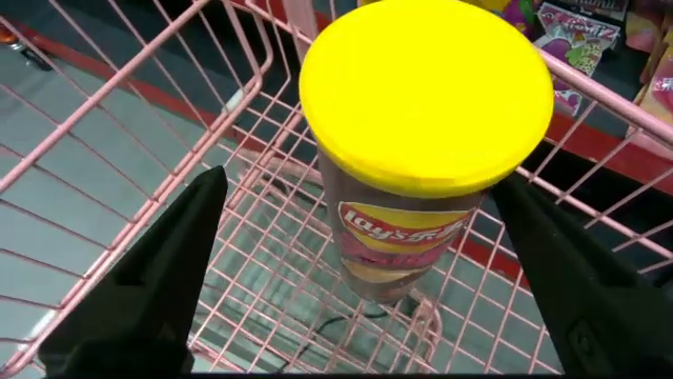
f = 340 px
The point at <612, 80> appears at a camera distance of 46.1 centimeters.
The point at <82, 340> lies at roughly 6.6 centimeters from the camera.
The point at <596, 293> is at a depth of 7.3 centimeters.
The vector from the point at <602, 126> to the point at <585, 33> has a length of 12.9 centimeters.
